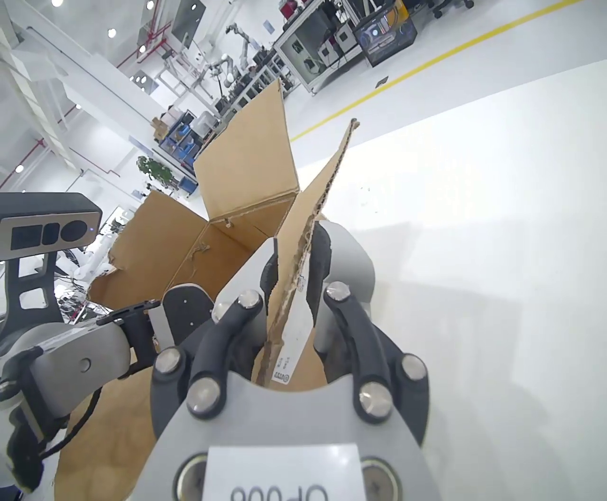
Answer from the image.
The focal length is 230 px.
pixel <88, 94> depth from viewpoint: 15 feet
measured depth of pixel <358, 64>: 9 feet
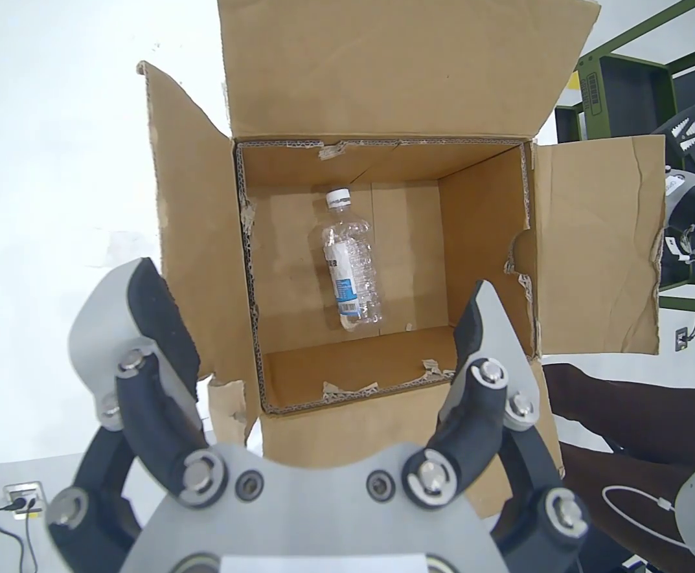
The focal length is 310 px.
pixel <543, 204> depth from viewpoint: 1 foot
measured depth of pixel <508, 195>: 1 foot
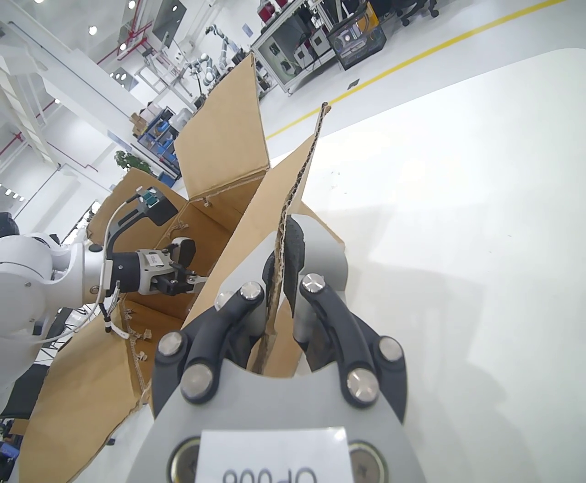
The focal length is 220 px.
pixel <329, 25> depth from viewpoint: 8 feet
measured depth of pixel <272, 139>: 9 feet
